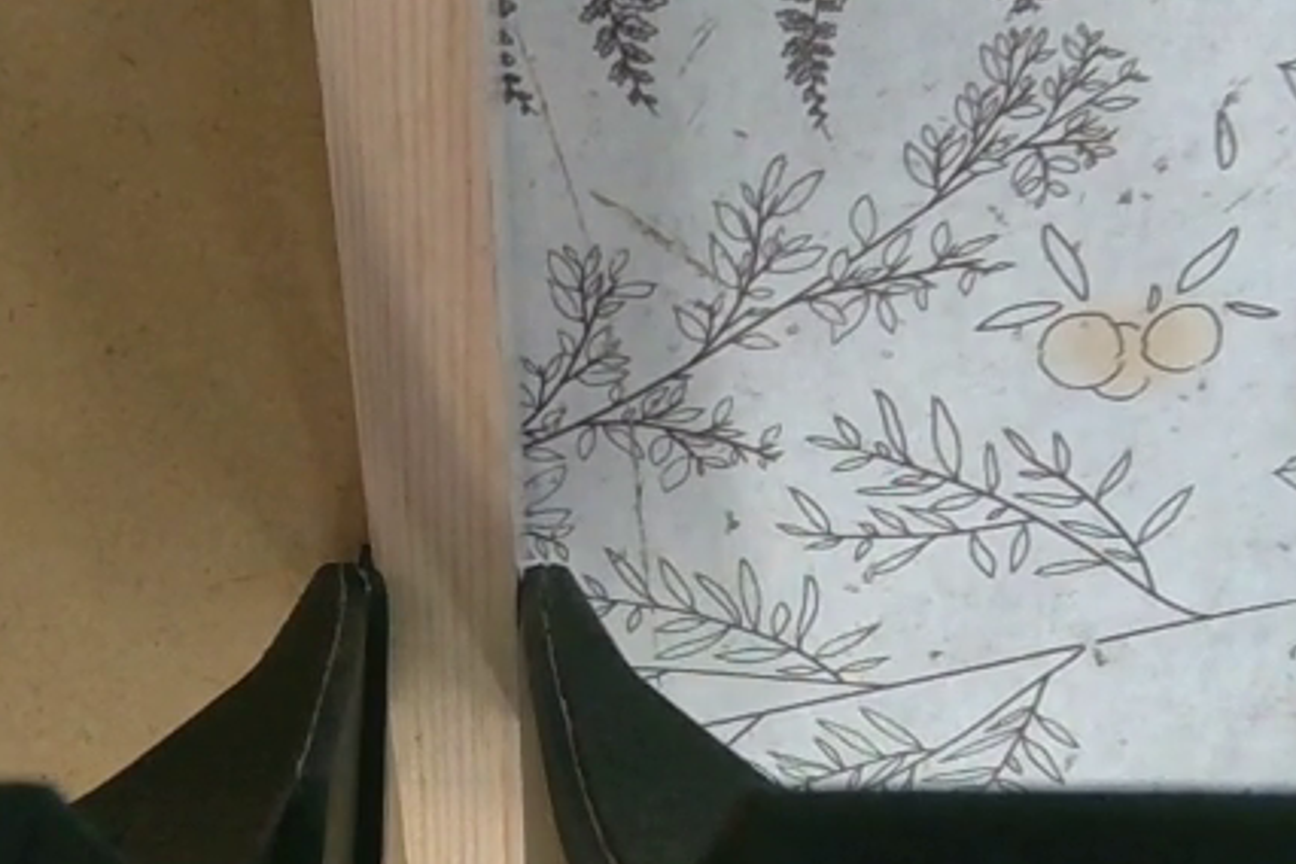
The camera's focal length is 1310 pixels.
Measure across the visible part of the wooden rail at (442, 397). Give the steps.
True size ≈ 1.7 cm
Endpoints: (357, 406), (505, 392)
Size in pixels = sqrt((505 - 357)^2 + (406 - 392)^2) = 149 px
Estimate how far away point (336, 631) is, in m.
0.115
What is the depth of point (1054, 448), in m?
0.149
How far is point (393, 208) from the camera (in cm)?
13.7
